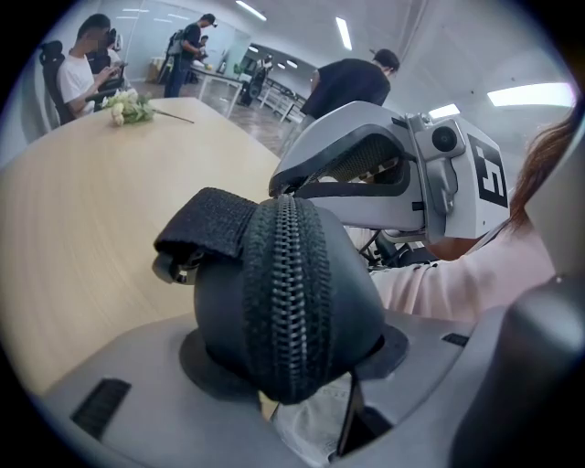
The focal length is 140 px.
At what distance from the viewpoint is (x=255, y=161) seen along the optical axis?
0.419 metres

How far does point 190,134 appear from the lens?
1.036ft

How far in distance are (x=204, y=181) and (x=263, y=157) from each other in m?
0.258

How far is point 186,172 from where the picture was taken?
10.03 inches

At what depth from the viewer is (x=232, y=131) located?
0.447 m

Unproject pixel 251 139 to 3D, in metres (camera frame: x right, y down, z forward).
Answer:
(-0.165, -0.375, 0.486)

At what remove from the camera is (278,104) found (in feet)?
10.400

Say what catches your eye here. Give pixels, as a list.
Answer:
- black glasses case (275,302)

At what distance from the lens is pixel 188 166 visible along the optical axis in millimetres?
264

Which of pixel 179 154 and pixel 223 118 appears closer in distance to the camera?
pixel 179 154

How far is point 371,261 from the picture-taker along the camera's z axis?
172.9cm

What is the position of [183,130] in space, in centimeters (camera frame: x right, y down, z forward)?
(-34.6, -32.3, 30.8)

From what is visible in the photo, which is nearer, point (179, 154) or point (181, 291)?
point (181, 291)

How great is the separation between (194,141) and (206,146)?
0.044 m

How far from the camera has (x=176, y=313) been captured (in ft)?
0.449

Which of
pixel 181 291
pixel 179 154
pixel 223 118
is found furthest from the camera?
pixel 223 118

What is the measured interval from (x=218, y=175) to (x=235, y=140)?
227 millimetres

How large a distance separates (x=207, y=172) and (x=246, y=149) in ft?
0.670
